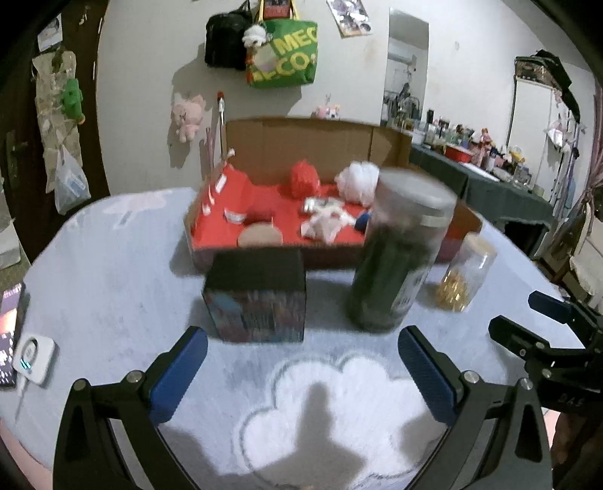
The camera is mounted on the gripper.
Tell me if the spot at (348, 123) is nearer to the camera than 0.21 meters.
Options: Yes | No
No
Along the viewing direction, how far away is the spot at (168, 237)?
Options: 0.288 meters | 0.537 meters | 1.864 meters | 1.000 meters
0.288 meters
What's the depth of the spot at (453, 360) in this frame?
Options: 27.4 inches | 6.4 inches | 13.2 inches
6.4 inches
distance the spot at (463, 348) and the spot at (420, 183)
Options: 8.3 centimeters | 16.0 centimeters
16.0 centimeters
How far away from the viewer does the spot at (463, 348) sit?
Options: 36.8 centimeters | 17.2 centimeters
17.2 centimeters
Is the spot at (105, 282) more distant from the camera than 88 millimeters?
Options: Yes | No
Yes
